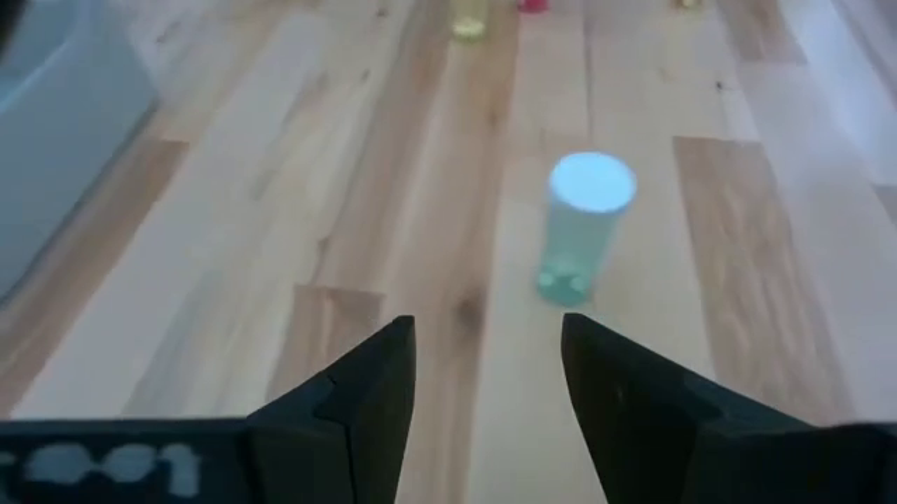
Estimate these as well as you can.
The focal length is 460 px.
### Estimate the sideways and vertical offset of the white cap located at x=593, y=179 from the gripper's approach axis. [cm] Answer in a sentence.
Aligning the claw with the white cap located at x=593, y=179 in gripper coordinates takes 3.8 cm to the right and 2.7 cm up.

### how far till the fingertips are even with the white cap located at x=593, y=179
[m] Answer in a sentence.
The fingertips would draw even with the white cap located at x=593, y=179 after a forward move of 0.058 m.

